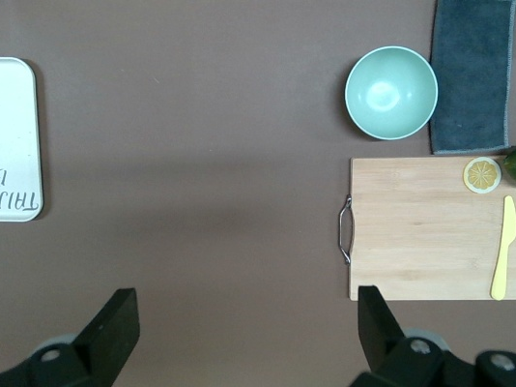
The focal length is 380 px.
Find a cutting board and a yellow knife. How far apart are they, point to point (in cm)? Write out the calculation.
Cutting board: at (427, 234), depth ≈ 59.9 cm
Yellow knife: at (508, 229), depth ≈ 59.5 cm
Difference across the image ≈ 13.0 cm
Depth difference = 59.9 - 59.5 = 0.4 cm
Straight-line distance = sqrt(difference across the image^2 + depth difference^2) = sqrt(13.0^2 + 0.4^2) = 13.0 cm
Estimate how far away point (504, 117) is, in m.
0.585
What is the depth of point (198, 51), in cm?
58.6
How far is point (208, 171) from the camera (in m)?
0.605
